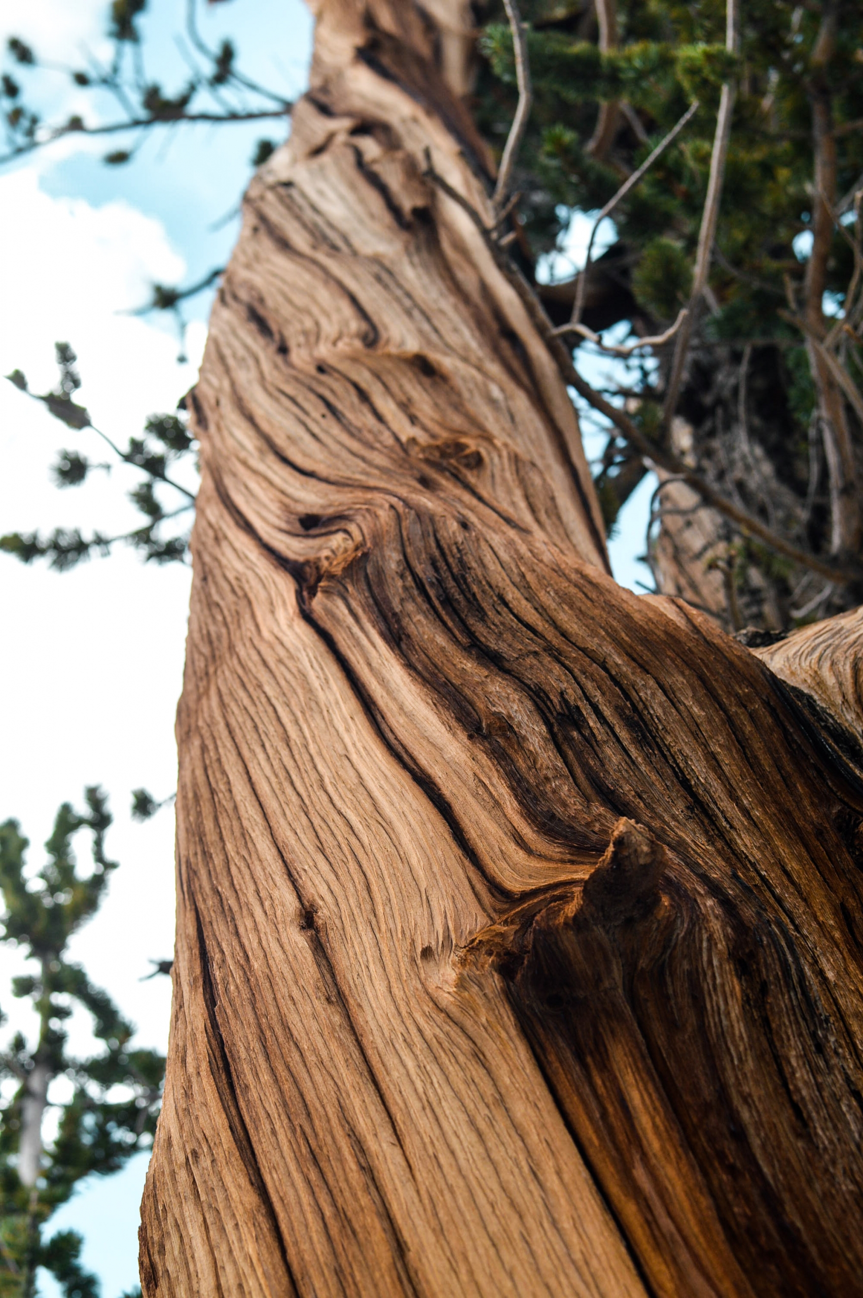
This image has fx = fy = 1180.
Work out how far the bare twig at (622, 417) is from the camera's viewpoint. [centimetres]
Approximately 140.4 cm.
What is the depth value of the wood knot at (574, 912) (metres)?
Approximately 0.766 m.
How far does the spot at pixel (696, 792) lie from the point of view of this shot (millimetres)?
Approximately 869 mm.
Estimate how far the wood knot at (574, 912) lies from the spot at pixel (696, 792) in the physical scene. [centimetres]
Approximately 16.0 cm.
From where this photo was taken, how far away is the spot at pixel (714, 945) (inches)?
Approximately 30.3 in.
